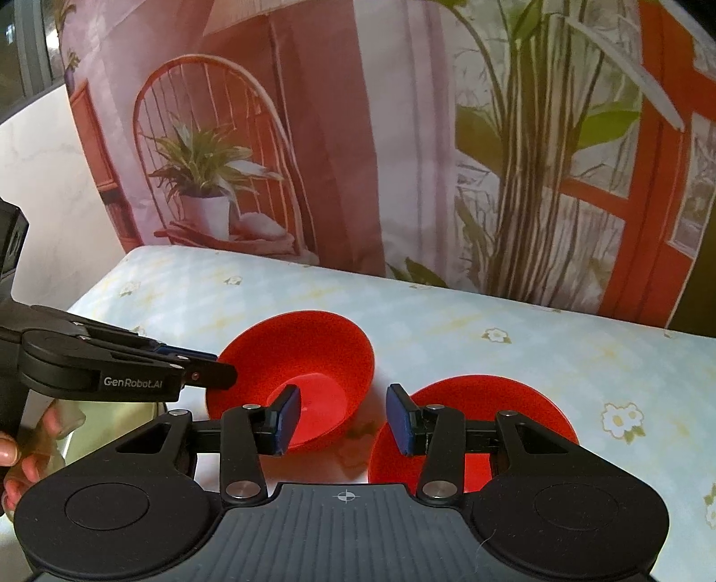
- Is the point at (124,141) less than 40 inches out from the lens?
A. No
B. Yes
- B
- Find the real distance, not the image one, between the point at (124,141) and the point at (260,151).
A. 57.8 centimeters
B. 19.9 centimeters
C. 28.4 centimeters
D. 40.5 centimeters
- D
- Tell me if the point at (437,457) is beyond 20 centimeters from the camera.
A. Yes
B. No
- B
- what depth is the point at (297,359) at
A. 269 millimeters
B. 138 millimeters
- A
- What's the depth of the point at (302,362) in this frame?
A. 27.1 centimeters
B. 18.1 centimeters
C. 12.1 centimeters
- A
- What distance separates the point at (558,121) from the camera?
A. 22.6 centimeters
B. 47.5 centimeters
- A
